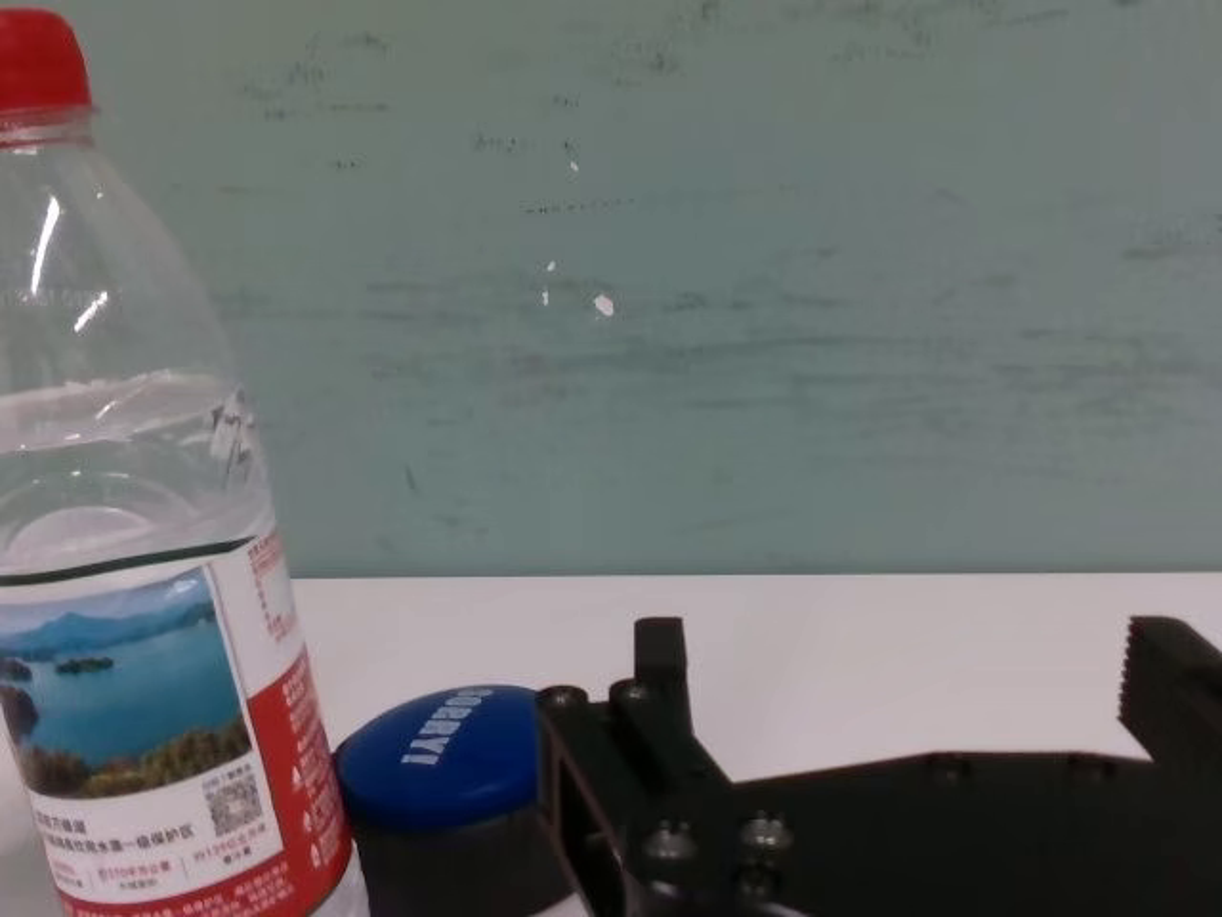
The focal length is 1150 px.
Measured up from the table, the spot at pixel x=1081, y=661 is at 0.0 inches.
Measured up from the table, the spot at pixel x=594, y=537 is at 0.6 inches.
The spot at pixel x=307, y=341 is 4.9 inches above the table.
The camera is 7.8 inches above the table.
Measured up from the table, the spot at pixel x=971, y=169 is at 6.0 inches.
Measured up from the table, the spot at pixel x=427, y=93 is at 8.6 inches.
